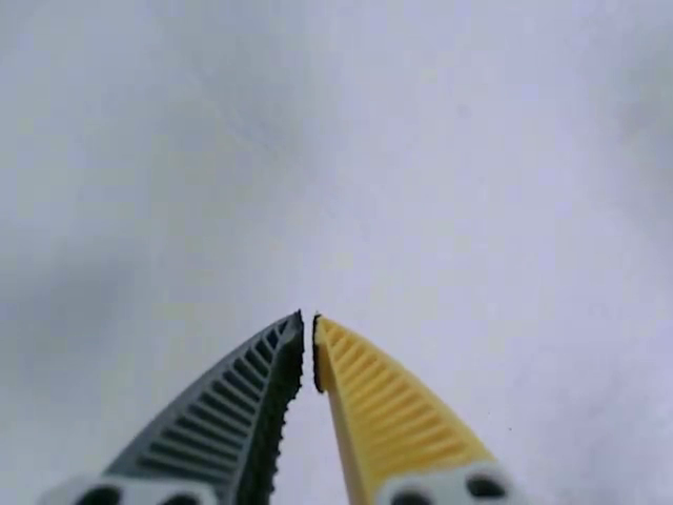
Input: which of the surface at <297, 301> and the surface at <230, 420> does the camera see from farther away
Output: the surface at <297, 301>
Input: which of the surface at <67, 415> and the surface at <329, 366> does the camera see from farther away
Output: the surface at <67, 415>
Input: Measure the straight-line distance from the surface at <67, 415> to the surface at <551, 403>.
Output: 22.0 cm
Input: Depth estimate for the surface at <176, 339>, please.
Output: 22.2 cm
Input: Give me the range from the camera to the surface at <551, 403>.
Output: 21.8 cm
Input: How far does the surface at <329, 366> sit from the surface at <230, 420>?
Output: 3.1 cm
